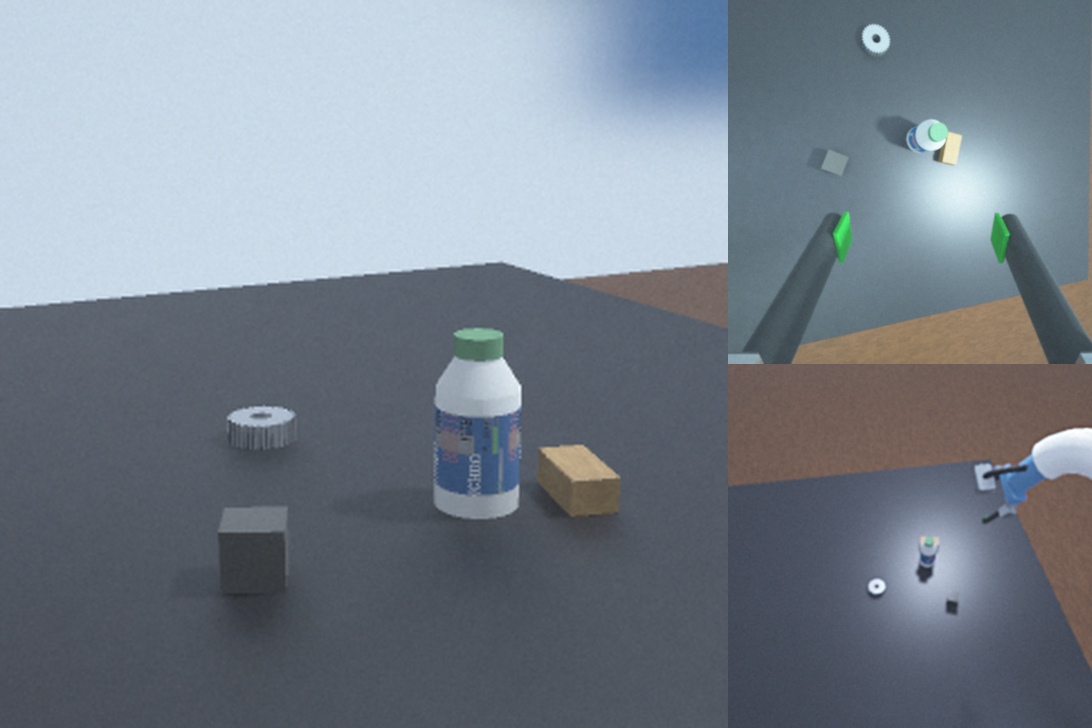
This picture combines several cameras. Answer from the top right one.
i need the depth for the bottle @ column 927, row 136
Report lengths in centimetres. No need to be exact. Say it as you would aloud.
Forty centimetres

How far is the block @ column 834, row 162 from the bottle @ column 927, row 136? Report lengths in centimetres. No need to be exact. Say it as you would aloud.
Sixteen centimetres

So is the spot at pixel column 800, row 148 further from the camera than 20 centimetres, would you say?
Yes

